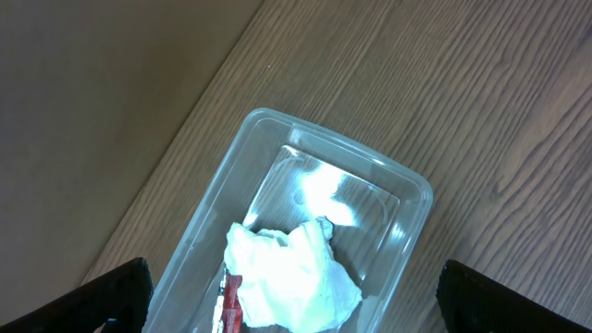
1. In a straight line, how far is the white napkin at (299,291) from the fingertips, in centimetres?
Roughly 23.9 cm.
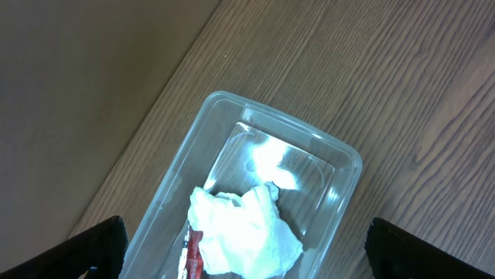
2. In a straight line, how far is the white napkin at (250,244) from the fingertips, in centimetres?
Roughly 23.9 cm.
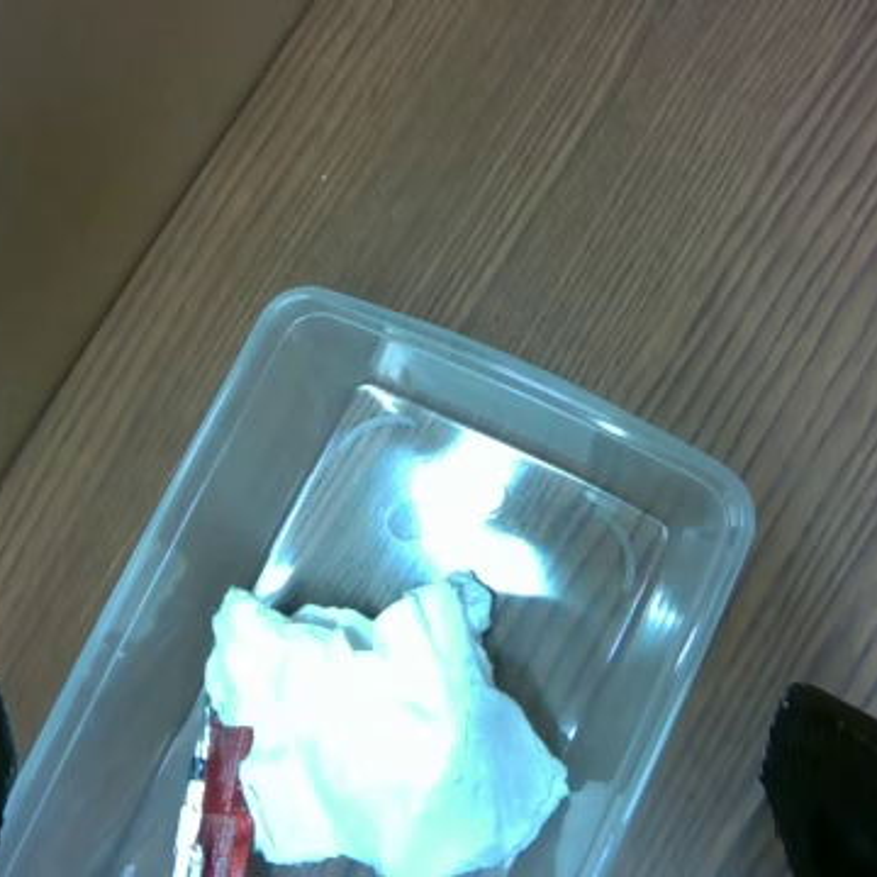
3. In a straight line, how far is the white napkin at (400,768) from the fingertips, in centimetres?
Roughly 24.0 cm.
